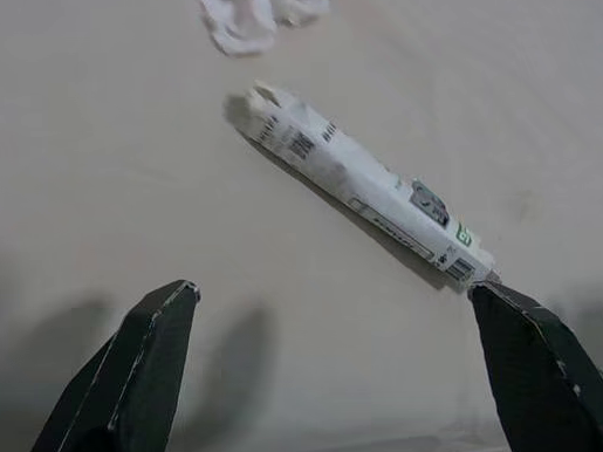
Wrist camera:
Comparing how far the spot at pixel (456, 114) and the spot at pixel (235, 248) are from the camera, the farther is the spot at pixel (456, 114).
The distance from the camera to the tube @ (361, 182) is 0.18 m.
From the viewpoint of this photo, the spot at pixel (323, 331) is 0.18 m away.
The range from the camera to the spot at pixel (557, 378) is 0.08 m.
